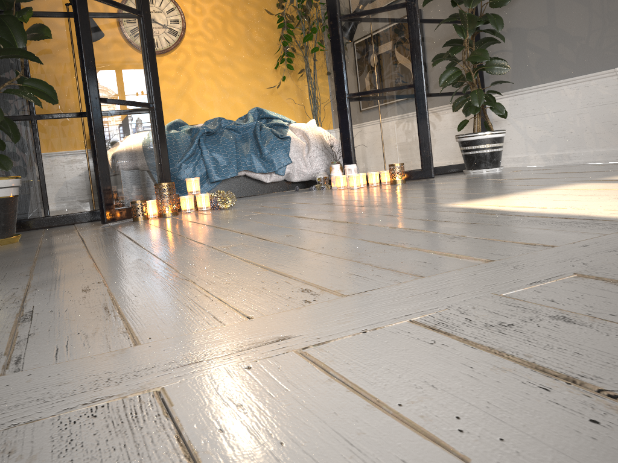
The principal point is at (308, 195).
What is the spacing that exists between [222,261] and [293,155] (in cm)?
284

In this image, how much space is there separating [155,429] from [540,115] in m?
4.06

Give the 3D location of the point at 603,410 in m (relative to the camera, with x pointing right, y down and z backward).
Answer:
(0.23, 0.17, -0.42)

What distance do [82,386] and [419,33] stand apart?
3464mm

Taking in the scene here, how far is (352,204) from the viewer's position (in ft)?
8.14

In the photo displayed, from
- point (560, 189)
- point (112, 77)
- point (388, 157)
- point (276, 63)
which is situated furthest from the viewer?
point (276, 63)

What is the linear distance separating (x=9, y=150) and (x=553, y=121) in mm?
3580

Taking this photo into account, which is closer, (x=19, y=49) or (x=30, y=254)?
(x=30, y=254)

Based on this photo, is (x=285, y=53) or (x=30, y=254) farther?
(x=285, y=53)

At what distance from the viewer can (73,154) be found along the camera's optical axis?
3.12 m

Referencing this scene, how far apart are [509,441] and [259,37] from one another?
21.1ft

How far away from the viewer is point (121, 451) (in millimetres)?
432

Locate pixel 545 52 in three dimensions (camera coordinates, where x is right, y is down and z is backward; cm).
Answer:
(172, -103, -388)

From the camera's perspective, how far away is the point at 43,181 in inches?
120

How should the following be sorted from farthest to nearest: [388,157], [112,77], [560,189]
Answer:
[388,157], [112,77], [560,189]

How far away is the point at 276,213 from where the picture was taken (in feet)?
7.97

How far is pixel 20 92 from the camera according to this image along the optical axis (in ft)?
8.03

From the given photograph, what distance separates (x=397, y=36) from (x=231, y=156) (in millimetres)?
1456

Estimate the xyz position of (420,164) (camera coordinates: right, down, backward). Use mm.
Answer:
(776, -215, -3723)

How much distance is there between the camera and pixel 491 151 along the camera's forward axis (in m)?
3.80

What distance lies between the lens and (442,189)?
2.76 meters

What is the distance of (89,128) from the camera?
274 centimetres

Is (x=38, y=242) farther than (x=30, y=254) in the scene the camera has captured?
Yes
